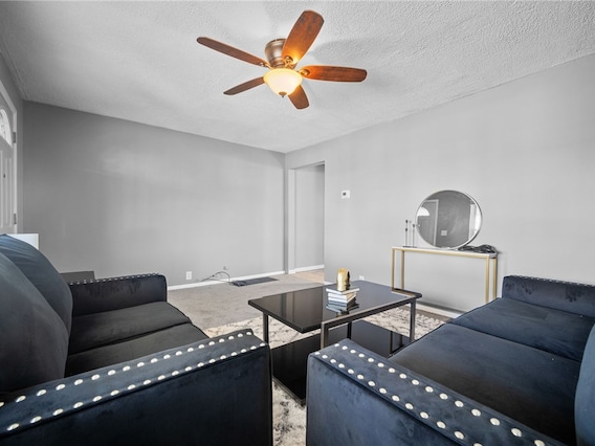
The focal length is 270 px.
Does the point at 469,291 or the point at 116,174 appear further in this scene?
the point at 116,174

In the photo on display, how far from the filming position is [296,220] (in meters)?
5.59

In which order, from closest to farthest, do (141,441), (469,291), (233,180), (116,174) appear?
(141,441)
(469,291)
(116,174)
(233,180)

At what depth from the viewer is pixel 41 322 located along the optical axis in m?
0.79

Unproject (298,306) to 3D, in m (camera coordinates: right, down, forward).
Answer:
(0.00, 0.56, 1.81)

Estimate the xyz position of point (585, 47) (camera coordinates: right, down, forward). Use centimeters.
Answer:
(228, -139, 214)

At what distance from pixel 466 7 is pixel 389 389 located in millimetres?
2273

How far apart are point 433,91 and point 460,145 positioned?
668 millimetres

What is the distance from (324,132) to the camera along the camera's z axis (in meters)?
4.14

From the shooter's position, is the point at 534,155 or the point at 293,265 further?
the point at 293,265

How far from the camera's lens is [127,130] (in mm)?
3661

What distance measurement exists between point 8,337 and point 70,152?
11.8 ft

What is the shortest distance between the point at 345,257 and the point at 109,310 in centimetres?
320

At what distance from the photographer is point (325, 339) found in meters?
1.50

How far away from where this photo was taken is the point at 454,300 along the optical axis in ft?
9.93

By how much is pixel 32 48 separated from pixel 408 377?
11.0 ft

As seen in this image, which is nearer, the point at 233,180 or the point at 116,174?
the point at 116,174

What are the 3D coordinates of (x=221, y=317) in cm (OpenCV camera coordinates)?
(-81, 101, 285)

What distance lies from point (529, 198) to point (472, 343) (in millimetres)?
2023

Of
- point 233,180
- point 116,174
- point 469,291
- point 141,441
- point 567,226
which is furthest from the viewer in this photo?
point 233,180

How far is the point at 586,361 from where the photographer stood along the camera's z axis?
679 millimetres

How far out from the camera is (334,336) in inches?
81.5

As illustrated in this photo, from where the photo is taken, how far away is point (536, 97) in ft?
8.22
